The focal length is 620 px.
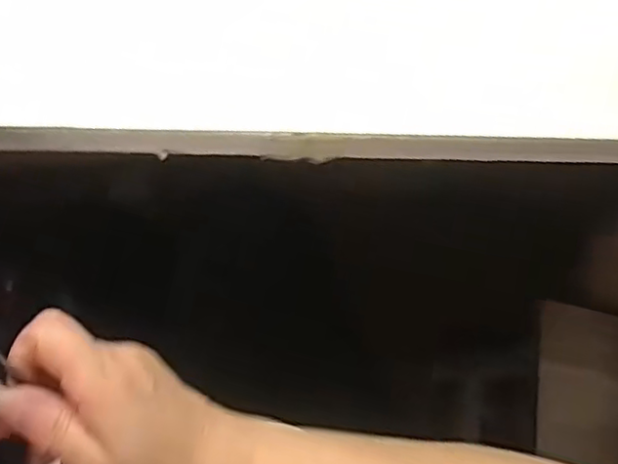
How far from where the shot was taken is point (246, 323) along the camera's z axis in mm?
813

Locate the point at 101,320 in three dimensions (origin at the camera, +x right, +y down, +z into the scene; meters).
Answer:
(-0.262, 0.110, 0.763)

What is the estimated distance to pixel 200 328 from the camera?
0.81 metres

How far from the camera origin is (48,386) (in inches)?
10.53

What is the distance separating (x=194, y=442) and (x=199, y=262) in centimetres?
54.0

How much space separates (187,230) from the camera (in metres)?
0.80

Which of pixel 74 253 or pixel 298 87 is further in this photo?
pixel 74 253

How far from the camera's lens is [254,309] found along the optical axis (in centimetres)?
81.6

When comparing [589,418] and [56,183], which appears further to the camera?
[56,183]

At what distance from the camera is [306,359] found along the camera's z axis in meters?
0.81

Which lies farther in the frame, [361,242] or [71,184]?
[361,242]

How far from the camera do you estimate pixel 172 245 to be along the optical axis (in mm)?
798

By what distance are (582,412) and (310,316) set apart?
32.1 cm

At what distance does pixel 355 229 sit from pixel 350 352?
5.90 inches

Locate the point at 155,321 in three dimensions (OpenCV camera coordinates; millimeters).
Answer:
(-199, 112, 791)

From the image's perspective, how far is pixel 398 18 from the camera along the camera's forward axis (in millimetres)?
384

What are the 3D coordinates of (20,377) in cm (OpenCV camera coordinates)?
(-12.7, 6.3, 26.5)

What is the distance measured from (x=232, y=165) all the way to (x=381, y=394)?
32.9 cm

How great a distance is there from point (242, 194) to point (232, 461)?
548 millimetres

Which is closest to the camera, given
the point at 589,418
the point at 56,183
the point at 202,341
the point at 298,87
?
the point at 298,87

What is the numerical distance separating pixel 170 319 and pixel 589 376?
456 mm

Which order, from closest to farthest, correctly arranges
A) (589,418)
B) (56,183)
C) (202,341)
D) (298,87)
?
1. (298,87)
2. (589,418)
3. (56,183)
4. (202,341)

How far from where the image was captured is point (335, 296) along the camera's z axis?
817 millimetres
